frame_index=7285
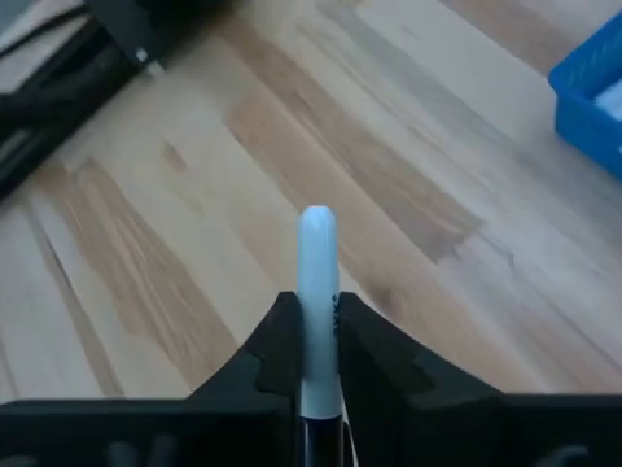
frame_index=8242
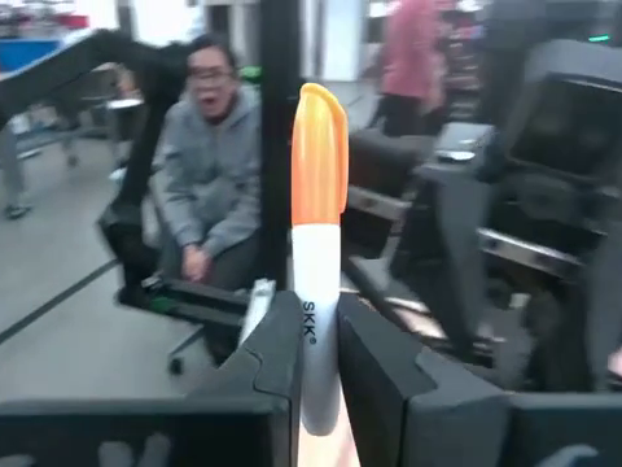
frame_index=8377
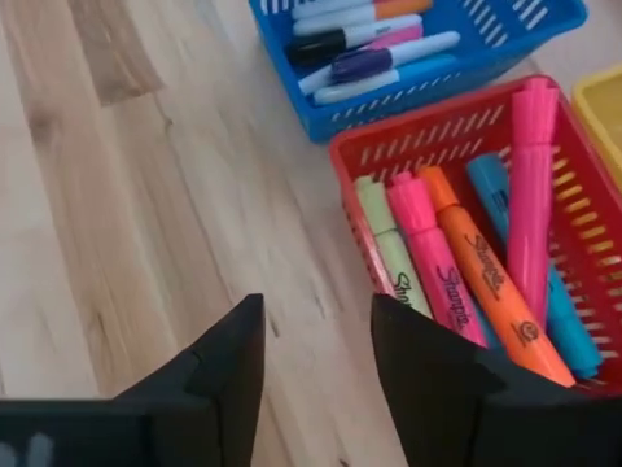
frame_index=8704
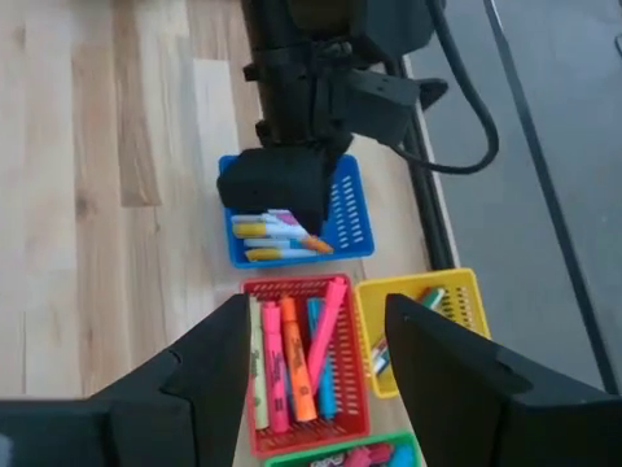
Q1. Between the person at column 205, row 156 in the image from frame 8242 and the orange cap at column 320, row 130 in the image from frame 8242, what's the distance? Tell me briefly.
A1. roughly 127.0 centimetres

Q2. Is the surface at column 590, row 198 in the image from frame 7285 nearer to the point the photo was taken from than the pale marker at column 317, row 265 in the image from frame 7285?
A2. no

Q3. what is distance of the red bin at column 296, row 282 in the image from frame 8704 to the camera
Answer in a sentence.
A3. The red bin at column 296, row 282 in the image from frame 8704 sits about 41.0 centimetres away.

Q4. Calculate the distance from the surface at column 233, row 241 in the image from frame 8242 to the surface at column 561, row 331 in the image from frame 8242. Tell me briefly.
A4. Straight line: 121.1 centimetres.

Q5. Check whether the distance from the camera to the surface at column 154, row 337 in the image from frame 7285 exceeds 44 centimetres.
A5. no

